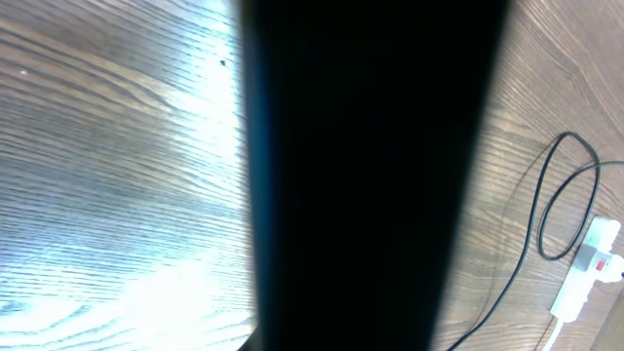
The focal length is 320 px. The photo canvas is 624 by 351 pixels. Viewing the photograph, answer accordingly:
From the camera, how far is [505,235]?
448 mm

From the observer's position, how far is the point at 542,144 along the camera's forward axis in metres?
0.43

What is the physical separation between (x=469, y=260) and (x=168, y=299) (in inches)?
14.56

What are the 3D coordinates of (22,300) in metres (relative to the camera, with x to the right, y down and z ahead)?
(-0.185, 0.080, 0.201)

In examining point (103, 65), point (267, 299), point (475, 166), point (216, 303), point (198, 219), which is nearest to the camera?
point (103, 65)

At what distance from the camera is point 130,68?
0.19 metres

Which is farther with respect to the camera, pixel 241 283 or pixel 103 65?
pixel 241 283

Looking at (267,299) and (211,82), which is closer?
(211,82)

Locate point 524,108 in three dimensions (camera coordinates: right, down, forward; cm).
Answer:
(26.1, -8.4, 38.8)

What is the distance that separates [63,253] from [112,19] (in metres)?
0.15

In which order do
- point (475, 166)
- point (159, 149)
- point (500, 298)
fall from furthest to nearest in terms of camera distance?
point (500, 298) > point (475, 166) > point (159, 149)

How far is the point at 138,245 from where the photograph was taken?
22.4 centimetres

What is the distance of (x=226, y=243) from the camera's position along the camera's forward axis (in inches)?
10.01

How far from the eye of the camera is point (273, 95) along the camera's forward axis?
0.24 metres

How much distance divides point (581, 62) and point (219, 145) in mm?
485

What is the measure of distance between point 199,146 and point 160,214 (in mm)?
55

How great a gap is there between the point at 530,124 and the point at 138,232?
45.4 cm

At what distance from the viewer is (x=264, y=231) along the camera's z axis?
10.51 inches

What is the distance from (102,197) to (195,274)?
8.9 cm

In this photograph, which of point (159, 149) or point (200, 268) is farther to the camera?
point (200, 268)

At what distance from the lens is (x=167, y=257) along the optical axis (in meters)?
0.23

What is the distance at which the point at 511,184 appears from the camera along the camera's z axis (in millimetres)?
420

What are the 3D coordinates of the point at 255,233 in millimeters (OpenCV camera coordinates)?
(-47, 48, 264)
